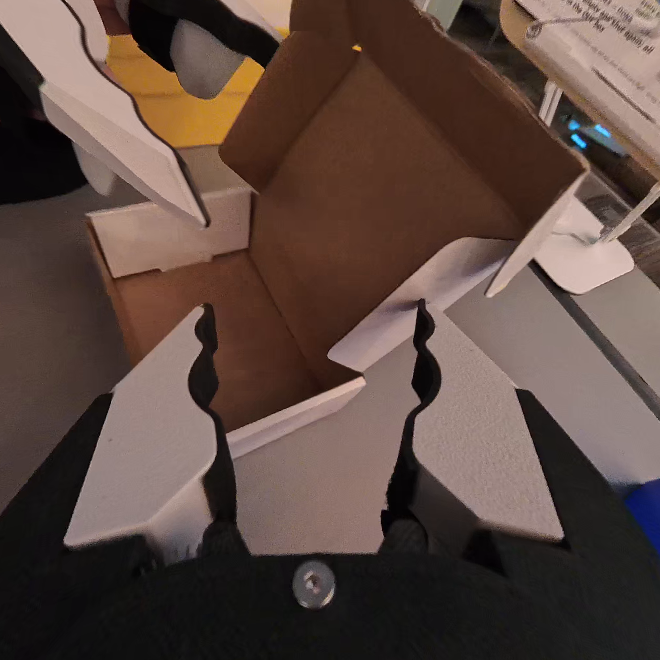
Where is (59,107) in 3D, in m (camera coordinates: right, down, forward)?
(-0.092, -0.075, 0.120)

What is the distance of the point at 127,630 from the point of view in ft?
0.146

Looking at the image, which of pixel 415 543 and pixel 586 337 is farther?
pixel 586 337

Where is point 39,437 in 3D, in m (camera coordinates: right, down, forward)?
(-0.155, 0.058, 0.186)

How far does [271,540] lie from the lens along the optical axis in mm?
197

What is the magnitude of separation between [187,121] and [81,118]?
0.213 m

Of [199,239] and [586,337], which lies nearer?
[199,239]

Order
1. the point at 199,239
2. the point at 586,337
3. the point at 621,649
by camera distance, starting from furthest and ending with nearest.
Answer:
the point at 586,337, the point at 199,239, the point at 621,649

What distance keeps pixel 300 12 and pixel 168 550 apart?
213mm

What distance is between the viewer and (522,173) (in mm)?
135

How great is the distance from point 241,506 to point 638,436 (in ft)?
1.115

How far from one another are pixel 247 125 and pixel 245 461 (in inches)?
7.60

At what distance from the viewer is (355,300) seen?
20.6cm

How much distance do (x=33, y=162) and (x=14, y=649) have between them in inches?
12.22

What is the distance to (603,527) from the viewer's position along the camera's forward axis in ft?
0.202

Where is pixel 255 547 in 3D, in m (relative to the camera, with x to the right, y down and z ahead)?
(-0.041, 0.118, 0.193)

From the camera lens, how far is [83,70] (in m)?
0.125

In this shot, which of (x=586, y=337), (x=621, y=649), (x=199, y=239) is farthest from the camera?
(x=586, y=337)

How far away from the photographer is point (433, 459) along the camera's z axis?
0.072m

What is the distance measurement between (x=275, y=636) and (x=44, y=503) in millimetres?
48

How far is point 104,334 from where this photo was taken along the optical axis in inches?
8.81

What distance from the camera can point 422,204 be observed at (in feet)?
0.575
